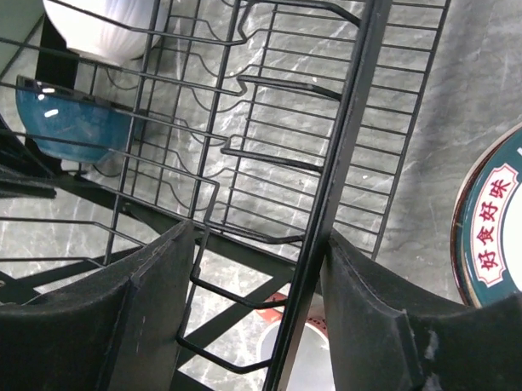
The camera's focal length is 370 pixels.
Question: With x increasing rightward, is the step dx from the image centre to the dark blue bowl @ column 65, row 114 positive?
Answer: No.

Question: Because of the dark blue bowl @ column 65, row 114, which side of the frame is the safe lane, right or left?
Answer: Right.

